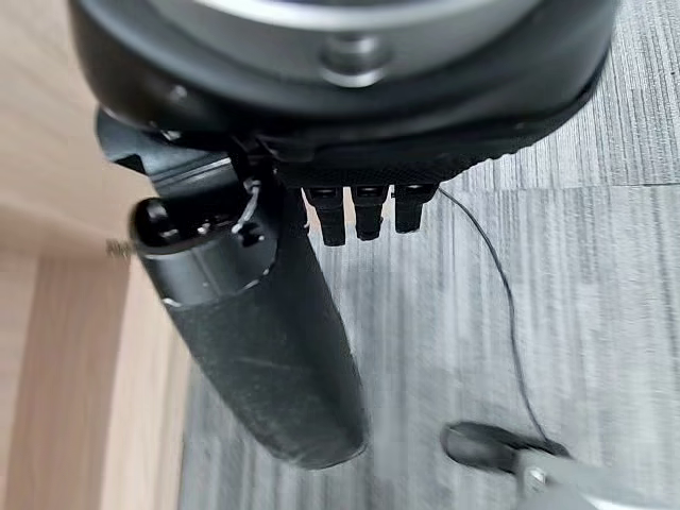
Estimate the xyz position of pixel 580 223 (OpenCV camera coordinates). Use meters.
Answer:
(0.431, -0.074, 0.571)

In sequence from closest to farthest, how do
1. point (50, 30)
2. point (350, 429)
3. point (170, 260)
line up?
point (170, 260) < point (350, 429) < point (50, 30)

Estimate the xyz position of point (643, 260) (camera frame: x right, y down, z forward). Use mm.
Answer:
(519, -8, 543)

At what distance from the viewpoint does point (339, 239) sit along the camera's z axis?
14.1 centimetres

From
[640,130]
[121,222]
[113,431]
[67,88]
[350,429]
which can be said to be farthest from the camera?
[640,130]

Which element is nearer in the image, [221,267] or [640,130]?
[221,267]

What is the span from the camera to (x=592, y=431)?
0.507 meters

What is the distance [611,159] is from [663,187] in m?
0.097

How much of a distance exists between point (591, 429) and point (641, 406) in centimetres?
8.7

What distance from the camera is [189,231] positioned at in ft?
0.226

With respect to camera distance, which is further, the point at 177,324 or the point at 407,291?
the point at 407,291

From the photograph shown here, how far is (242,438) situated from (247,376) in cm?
61.2

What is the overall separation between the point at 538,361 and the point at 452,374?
0.142 metres

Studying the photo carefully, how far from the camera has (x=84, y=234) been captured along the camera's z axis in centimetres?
40.6

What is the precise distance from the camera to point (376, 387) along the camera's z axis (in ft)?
1.873

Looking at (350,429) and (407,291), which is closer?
(350,429)

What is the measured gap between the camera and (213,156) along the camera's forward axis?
60mm

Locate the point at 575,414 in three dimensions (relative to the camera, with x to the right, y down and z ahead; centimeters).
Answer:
(38.1, 24.1, 51.5)

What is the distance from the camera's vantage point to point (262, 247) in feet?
0.218

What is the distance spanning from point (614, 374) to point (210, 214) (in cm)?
68.0

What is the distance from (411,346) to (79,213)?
1.682ft

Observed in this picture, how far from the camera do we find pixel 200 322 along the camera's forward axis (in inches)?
2.68

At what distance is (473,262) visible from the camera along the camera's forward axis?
1.922ft
